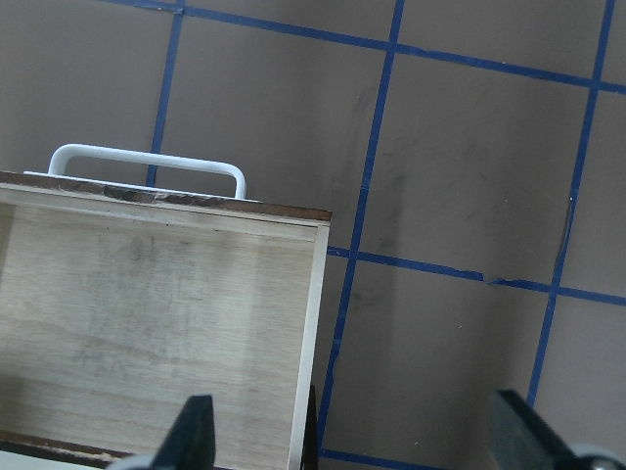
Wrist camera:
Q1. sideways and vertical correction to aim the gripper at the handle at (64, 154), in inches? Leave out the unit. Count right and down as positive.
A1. -8.8, -4.1

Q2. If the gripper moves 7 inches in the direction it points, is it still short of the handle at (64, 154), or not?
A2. yes

